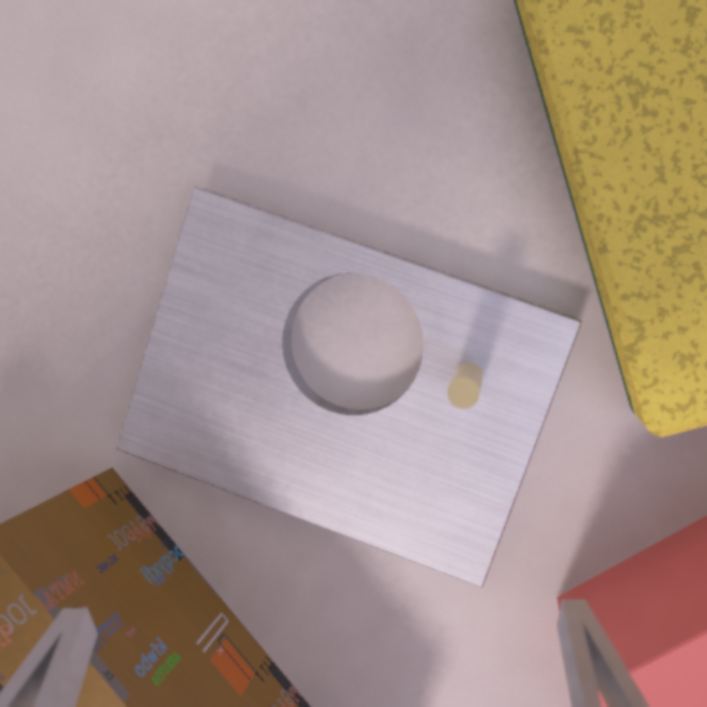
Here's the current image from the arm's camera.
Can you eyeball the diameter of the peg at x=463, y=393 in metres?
approximately 0.007 m
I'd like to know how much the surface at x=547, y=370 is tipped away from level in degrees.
approximately 0°
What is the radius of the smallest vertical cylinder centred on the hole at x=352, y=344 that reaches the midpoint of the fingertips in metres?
approximately 0.034 m
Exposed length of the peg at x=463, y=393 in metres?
approximately 0.027 m
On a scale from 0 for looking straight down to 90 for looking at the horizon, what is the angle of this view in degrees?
approximately 12°
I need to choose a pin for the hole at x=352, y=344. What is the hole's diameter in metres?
approximately 0.036 m
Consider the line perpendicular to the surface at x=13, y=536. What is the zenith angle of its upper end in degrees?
approximately 90°
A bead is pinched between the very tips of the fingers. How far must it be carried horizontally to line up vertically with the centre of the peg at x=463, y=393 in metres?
approximately 0.029 m
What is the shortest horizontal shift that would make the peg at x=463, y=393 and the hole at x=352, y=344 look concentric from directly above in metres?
approximately 0.031 m
